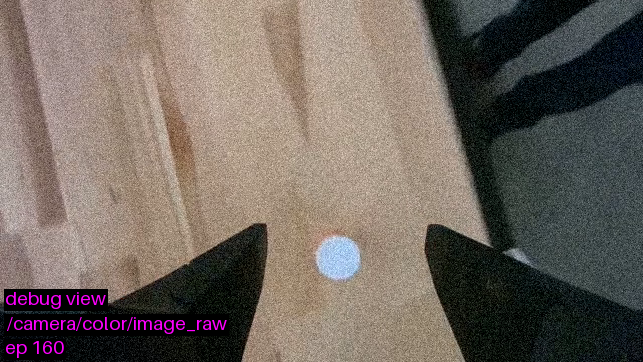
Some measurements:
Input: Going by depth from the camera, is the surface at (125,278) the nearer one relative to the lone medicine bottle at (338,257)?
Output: no
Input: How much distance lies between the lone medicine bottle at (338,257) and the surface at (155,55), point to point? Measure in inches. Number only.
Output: 8.8
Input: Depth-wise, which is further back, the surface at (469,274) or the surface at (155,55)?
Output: surface at (155,55)
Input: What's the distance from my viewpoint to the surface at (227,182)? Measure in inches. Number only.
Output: 10.4
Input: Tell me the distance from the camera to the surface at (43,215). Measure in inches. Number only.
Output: 9.8
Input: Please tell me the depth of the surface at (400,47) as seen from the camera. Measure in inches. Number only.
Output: 11.4
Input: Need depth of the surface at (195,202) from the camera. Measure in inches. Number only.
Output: 10.3
